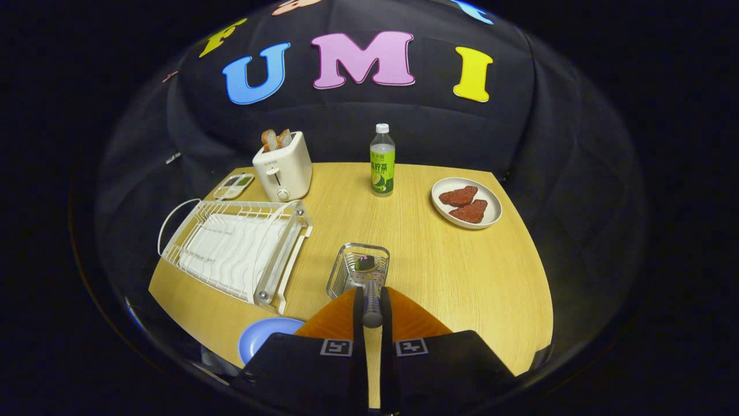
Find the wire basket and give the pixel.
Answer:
(358, 268)

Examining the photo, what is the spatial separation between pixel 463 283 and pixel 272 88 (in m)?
0.900

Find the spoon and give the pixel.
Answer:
[372, 297]

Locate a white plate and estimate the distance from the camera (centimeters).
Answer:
(466, 202), 45.8 centimeters

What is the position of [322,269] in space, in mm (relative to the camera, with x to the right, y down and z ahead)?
(-100, 119, 340)

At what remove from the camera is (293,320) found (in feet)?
0.765

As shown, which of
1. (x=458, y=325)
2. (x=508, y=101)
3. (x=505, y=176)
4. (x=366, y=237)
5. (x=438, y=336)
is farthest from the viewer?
(x=505, y=176)

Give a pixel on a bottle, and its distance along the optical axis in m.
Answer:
[382,162], 0.427 m

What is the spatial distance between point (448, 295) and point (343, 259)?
7.78 inches

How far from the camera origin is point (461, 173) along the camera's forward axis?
1.984ft

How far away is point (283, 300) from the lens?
276mm

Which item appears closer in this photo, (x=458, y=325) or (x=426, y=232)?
(x=458, y=325)

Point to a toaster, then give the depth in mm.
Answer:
[283, 171], 421 mm

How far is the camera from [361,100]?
54.9 cm

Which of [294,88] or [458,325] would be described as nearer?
[458,325]

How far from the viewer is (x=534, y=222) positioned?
0.671 metres

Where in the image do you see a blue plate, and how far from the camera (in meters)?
[260, 338], 0.207 meters

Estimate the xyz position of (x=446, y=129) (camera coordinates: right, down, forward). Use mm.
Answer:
(278, -384, 626)

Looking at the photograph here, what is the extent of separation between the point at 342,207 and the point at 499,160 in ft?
2.533

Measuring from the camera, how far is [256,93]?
0.471 meters

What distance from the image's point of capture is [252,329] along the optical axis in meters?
0.211

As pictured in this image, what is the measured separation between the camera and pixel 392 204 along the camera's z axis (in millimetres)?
481

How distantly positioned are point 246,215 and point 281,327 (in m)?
0.359
